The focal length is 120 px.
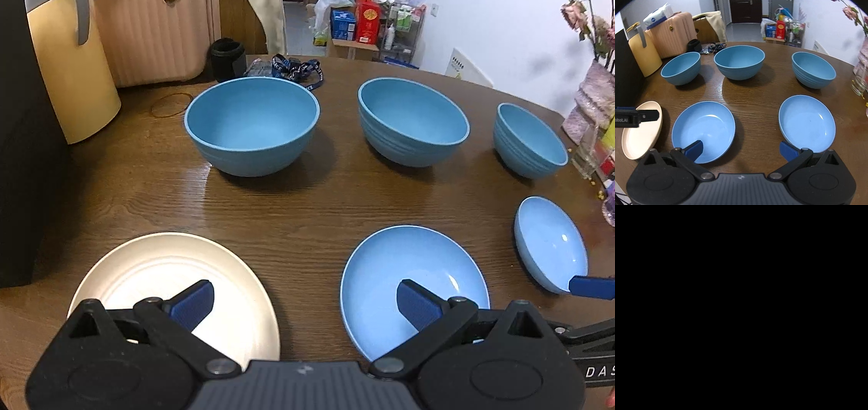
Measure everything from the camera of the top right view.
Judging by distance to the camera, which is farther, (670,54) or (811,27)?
(811,27)

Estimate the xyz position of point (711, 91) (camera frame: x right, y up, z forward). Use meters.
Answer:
(-0.093, 0.069, 0.343)

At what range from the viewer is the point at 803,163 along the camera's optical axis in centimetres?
6.7

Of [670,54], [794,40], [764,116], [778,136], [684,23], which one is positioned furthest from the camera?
[794,40]

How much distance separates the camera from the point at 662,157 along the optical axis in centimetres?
7.1

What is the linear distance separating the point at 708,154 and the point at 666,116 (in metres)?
0.189

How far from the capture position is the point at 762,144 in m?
0.240

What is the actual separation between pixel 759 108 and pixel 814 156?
0.224 metres

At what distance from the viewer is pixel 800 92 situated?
318 mm

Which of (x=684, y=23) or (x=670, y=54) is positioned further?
(x=670, y=54)

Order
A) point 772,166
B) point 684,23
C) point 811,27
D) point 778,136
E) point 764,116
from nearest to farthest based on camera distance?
point 772,166, point 778,136, point 764,116, point 684,23, point 811,27

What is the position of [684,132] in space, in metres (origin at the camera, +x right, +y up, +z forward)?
(-0.139, -0.045, 0.254)

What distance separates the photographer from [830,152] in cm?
7.1

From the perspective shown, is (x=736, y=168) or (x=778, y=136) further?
(x=778, y=136)

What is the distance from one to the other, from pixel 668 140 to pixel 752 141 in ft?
0.695

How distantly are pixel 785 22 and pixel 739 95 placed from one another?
1.924 m

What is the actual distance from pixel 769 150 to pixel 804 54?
1.117 feet

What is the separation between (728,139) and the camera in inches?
9.26

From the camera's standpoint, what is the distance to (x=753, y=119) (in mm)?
277

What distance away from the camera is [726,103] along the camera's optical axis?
12.18 inches

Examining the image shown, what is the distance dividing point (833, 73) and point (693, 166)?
413 millimetres

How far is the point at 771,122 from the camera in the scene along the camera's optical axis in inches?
10.56

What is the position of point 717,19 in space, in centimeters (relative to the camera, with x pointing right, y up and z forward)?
(-15.9, 60.2, 56.4)
